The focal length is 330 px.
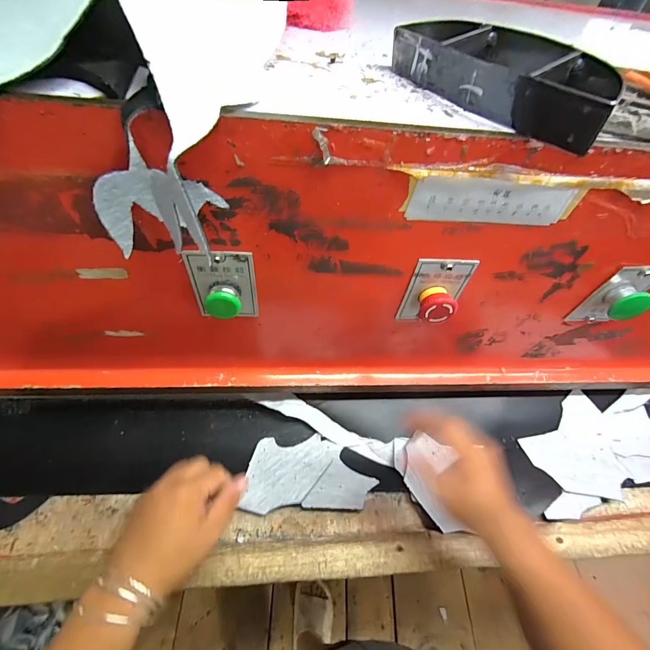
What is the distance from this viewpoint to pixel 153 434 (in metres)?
0.478

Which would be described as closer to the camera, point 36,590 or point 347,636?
point 36,590

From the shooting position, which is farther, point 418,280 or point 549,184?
point 418,280

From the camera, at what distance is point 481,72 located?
22.6 centimetres

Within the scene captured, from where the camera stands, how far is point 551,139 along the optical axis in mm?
214

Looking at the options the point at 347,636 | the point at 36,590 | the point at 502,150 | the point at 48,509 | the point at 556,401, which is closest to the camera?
the point at 502,150

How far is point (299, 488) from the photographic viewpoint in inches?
17.13

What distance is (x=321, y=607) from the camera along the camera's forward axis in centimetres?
100.8

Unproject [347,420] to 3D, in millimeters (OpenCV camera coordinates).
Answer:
(35, 146, 502)

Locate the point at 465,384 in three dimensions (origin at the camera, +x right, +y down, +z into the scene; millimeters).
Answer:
(206, 87, 485)

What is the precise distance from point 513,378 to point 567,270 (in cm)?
21.3

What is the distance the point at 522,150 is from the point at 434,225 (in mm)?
76

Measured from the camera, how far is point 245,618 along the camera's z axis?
1006 mm

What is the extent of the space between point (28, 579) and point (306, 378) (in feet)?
1.146

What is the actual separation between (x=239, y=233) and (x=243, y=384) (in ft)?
0.786

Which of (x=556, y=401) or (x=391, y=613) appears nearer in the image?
(x=556, y=401)

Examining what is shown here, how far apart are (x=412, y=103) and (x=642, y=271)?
11.55 inches

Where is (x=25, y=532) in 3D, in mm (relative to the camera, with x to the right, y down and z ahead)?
(-352, 244, 388)

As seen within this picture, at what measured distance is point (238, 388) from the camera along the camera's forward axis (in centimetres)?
45.1

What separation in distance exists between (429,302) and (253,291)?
177 millimetres

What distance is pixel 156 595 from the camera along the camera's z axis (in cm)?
26.5

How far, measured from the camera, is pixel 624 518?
1.409ft

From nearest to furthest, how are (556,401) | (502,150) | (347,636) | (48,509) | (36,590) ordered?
(502,150), (36,590), (48,509), (556,401), (347,636)
